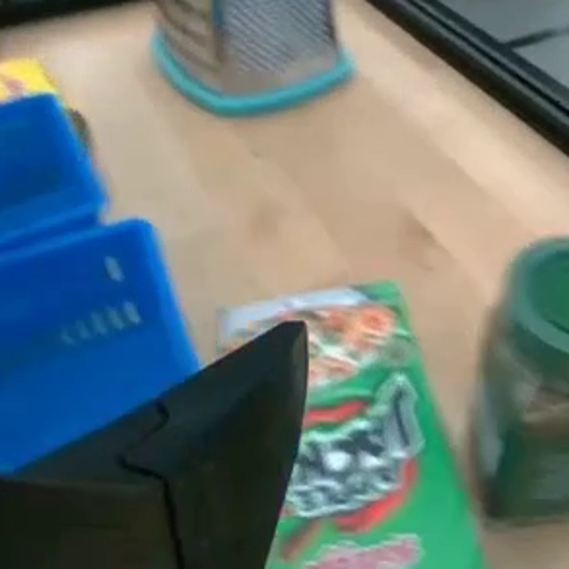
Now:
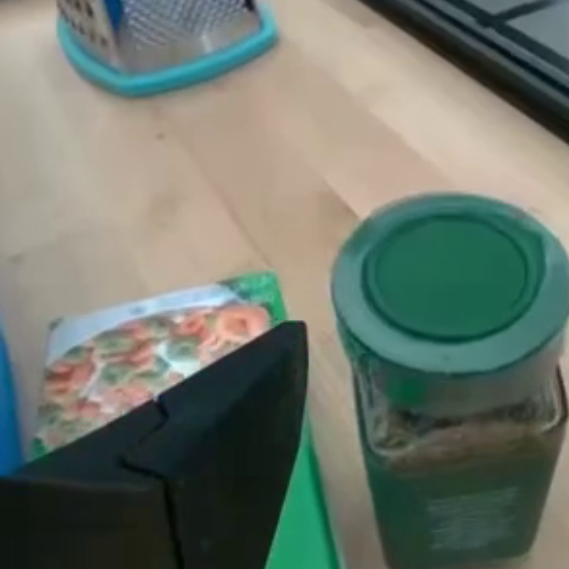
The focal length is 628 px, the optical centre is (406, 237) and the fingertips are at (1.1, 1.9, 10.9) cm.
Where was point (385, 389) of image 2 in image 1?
[534, 370]
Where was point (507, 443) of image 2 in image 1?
out of view
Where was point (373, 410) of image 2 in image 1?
[521, 384]
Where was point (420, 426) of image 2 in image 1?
[554, 397]
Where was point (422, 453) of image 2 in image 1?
[551, 417]
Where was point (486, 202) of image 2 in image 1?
out of view
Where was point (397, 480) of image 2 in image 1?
[526, 437]
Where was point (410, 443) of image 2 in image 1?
[545, 409]
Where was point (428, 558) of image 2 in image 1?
[523, 504]
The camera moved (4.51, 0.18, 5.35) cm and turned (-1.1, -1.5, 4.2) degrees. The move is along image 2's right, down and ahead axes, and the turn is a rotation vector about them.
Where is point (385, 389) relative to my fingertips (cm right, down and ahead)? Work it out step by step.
Match in image 1: (534, 370)
Lens distortion: small
With the camera's turn undone = (534, 370) rotated by (1.1, 1.5, -4.2) degrees = (560, 348)
Disparity in x = 560 - 385 = 175 px
Pixels from centre = 560 - 406 = 154 px
Depth = (focal length × move right - pixels from centre × move ahead) / disparity = (628 × 4.51 - 154 × 5.35) / 175 = (2832.28 - 823.9) / 175 = 2008.38 / 175 = 11.5 cm
Right of the camera = (x - centre x) × depth / focal length = (385 - 406) × 11.5 / 628 = -0.4 cm
Down from the camera = (y - centre y) × depth / focal length = (389 - 237) × 11.5 / 628 = 2.8 cm
From the fingertips = (right, down, depth) - fingertips = (-0.4, 2.8, 11.5) - (1.1, 1.9, 10.9) = (-1.5, 0.9, 0.6) cm
Is that point where the fingertips would close? maybe
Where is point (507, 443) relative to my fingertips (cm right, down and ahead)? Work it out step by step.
Match in image 1: out of view, so can't triangulate
Estimated depth ≈ 11.9 cm
Right of the camera = (x - centre x) × depth / focal length = (507 - 406) × 11.9 / 628 = 1.9 cm
Down from the camera = (y - centre y) × depth / focal length = (443 - 237) × 11.9 / 628 = 3.9 cm
From the fingertips = (right, down, depth) - fingertips = (1.9, 3.9, 11.9) - (1.1, 1.9, 10.9) = (0.8, 2.0, 1.0) cm
Is that point where the fingertips would close? no
